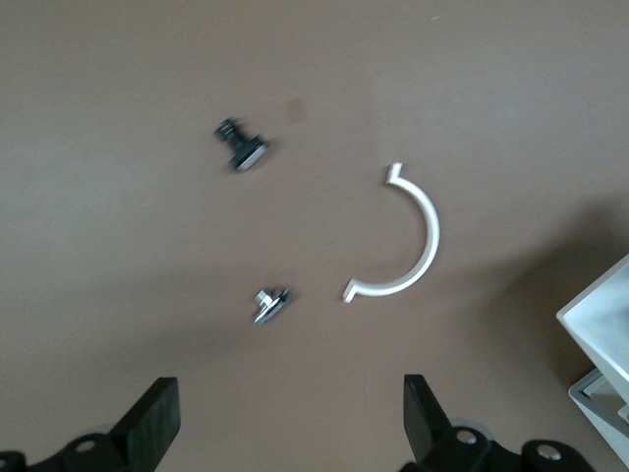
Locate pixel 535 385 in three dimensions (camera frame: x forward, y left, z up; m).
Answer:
(0.560, -0.323, -0.216)

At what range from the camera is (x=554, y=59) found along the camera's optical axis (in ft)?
1.627

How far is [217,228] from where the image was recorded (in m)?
0.515

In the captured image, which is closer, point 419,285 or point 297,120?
point 297,120

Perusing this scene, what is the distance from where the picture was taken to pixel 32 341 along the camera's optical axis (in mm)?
530

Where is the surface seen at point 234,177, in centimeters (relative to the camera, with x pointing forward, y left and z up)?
(50.7, 11.1, 8.3)

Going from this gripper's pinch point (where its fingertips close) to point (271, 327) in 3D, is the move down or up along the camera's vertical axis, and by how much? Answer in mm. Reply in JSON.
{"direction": "down", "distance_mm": 61}

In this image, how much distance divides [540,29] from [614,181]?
9.05 inches

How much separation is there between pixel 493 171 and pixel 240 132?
1.125ft

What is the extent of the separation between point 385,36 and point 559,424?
0.612 meters

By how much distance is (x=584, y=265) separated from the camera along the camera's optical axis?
536 mm

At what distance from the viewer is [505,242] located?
52.9 cm

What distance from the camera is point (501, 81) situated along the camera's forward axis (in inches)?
19.61

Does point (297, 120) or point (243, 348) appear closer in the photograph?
point (297, 120)

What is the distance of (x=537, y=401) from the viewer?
56.4 cm

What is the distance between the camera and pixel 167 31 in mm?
479

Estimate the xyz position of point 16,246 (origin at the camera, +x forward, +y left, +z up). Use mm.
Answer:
(511, 408, -8)

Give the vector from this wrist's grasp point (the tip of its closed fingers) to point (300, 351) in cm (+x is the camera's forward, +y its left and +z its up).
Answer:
(37.8, 1.4, -9.6)

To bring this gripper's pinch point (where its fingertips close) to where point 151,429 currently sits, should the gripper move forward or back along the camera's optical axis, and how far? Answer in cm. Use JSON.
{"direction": "back", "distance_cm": 3.8}

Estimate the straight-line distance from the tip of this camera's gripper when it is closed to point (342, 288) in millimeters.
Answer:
370

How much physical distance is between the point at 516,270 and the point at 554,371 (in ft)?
0.548

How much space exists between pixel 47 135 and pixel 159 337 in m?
0.307

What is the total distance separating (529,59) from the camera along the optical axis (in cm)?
49.5

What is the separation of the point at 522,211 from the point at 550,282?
0.112m
